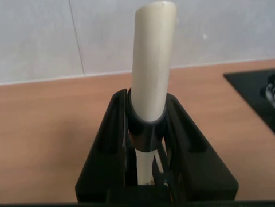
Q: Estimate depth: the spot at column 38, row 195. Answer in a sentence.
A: Relative to the camera, the spot at column 38, row 195 sits at a depth of 373 mm.
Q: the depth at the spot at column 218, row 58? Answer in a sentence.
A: The spot at column 218, row 58 lies at roughly 824 mm from the camera.
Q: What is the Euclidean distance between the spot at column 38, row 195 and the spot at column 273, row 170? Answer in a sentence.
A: A straight line from the spot at column 38, row 195 to the spot at column 273, row 170 would be 534 mm long.
